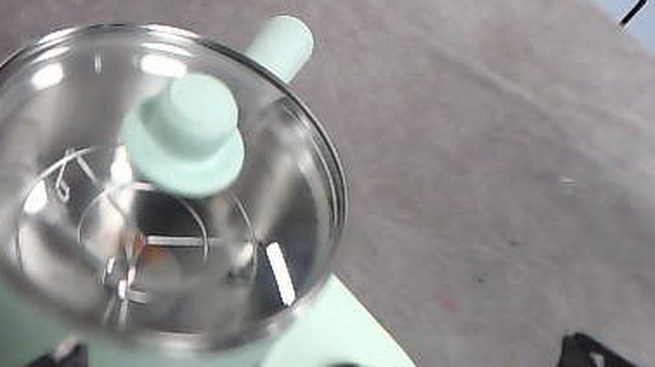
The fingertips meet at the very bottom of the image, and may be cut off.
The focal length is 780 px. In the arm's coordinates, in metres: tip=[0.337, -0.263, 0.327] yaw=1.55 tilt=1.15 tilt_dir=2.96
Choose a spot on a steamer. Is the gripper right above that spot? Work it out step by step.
Steamer: pixel (37, 338)
Going straight down, the gripper lands: below the image
Error right in the image ~ -0.054 m
Error up in the image ~ 0.094 m
Image right, in the arm's axes = (cos(yaw), sin(yaw)) = (cos(1.55), sin(1.55)) = (0.021, 1.000)
Image up, in the arm's axes = (-sin(yaw), cos(yaw)) = (-1.000, 0.021)
Move = error right * image right + error up * image up = -0.054 * (0.021, 1.000) + 0.094 * (-1.000, 0.021) = (-0.095, -0.052) m
Goal = tip + move = (0.337, -0.263) + (-0.095, -0.052) = (0.242, -0.315) m
Length of the move = sqrt((-0.095)**2 + (-0.052)**2) = 0.108 m
Lined up (within 0.02 m)? 0.108 >= 0.02, so no
